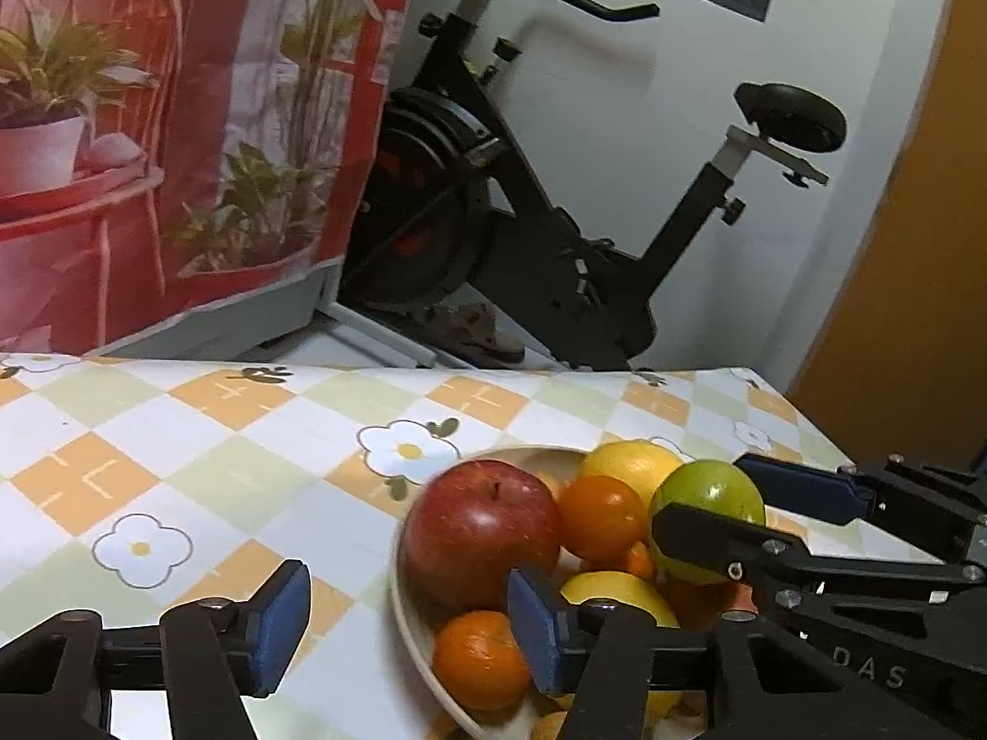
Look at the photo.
Operator: distance from the exercise bike near 429,230 to the red apple near 485,517?
Robot: Around 1.142 m
Operator: Planning a pinch grasp: is the red apple near 485,517 narrower than the 0.03 m finger gap?
Robot: No
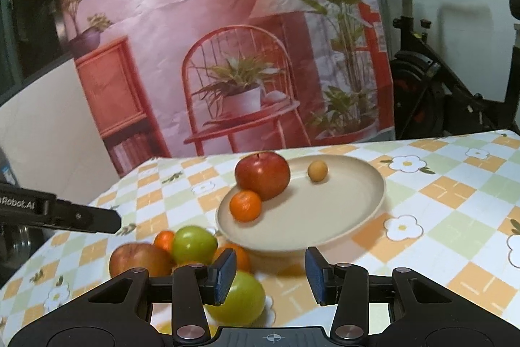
Operator: distance from the green apple near 193,243 to the cream plate near 310,213?
Robot: Around 0.134 m
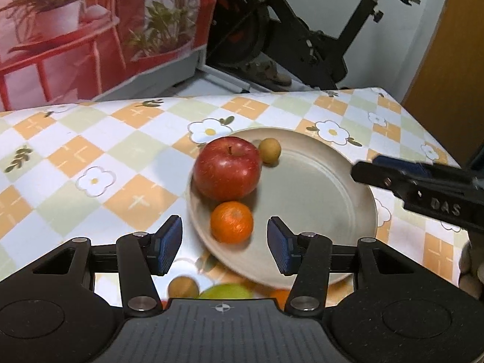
Operator: distance from the big red apple near 227,168 to the small brown fruit near 270,149?
Robot: Around 0.090 m
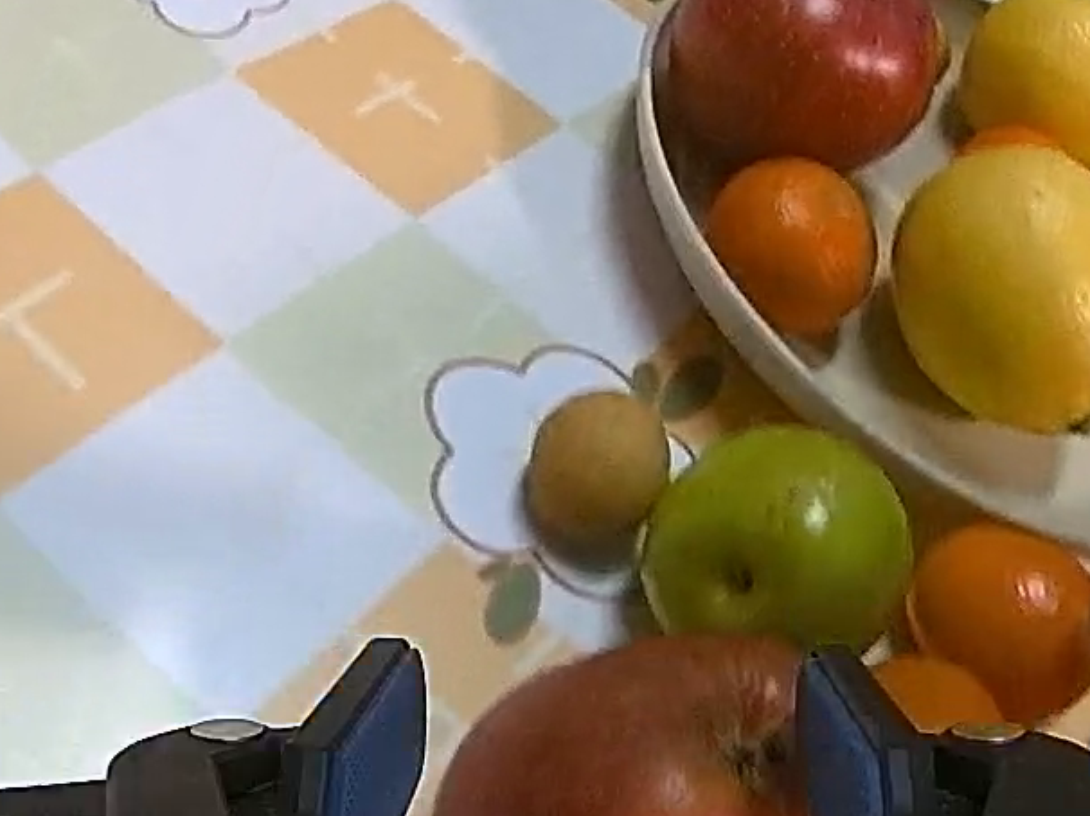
Operator: distance from the orange near 786,223 to the large brownish-red apple near 806,45?
Robot: Around 0.040 m
